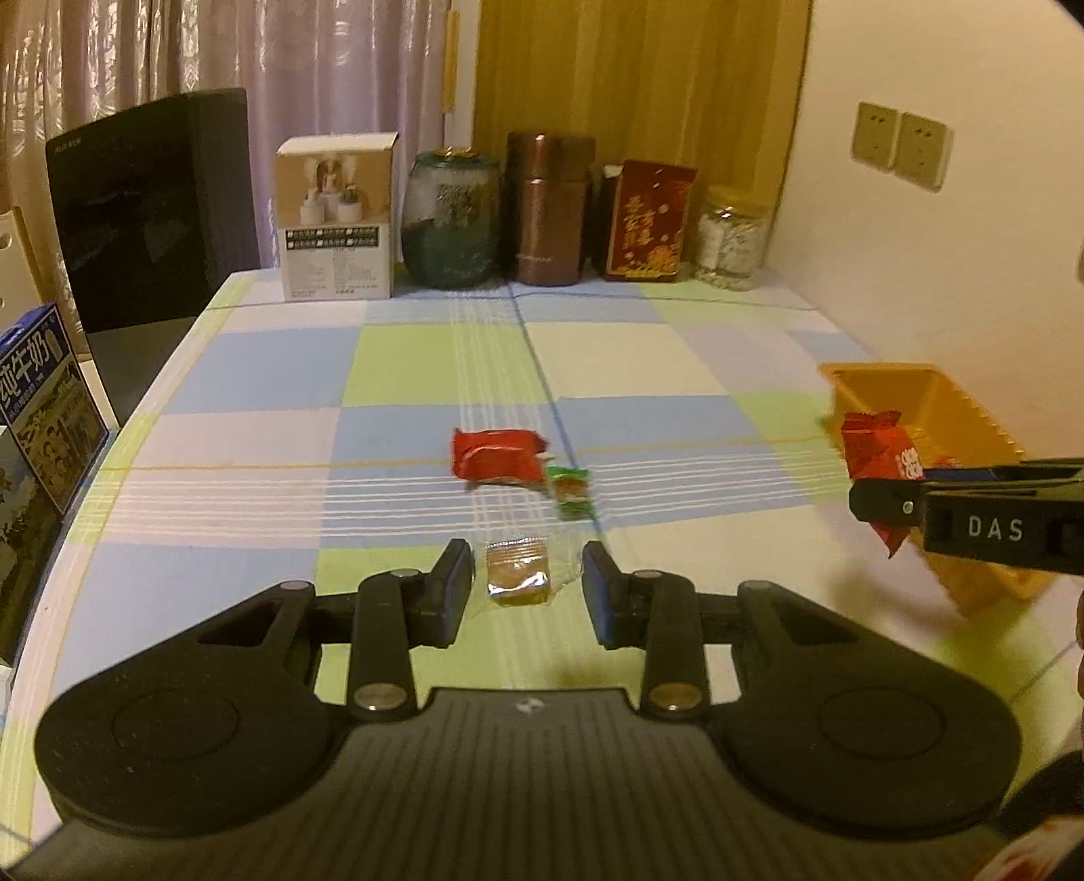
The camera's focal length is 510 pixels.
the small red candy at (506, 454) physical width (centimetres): 3.5
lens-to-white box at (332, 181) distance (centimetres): 46.6
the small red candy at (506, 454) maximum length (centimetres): 5.7
